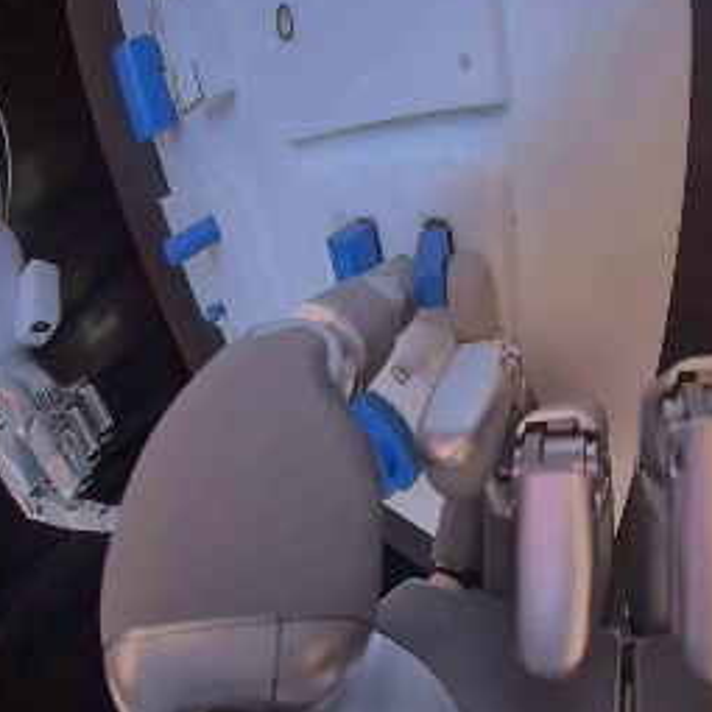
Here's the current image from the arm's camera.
**Range to the peg at 434,263 in inches?**
Approx. 4.8 inches.

**Looking at this photo, would you say pixel 598,34 is nearer to the camera than pixel 403,227? True or false?**
True.

**Pixel 604,54 to the peg at 434,263, how far in inches?**
Approx. 2.9 inches.

**distance from camera to pixel 325,166 in inches?**
Approx. 6.5 inches.

**Say the depth of pixel 386,168. Answer in inches.**
Approx. 5.4 inches.

**What's the distance between pixel 598,34 and pixel 403,227 in inches?**
Approx. 3.5 inches.

**Please tell me the depth of pixel 604,54 as seen from the camera. Answer in inches.**
Approx. 2.9 inches.

**So how far away from us is pixel 227,57 in this picture in inches?**
Approx. 6.9 inches.

